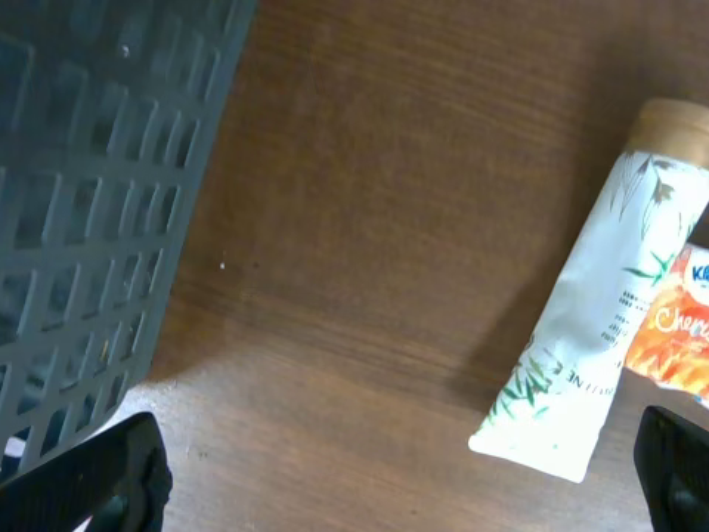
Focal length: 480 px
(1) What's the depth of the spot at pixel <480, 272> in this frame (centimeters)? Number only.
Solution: 28.3
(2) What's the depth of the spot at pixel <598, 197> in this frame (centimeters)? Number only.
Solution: 24.9
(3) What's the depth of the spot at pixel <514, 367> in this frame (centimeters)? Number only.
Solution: 26.7
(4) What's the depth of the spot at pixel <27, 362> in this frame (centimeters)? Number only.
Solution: 19.8
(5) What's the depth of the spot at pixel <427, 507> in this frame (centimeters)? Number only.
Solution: 30.0
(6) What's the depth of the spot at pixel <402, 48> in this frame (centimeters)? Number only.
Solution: 28.4
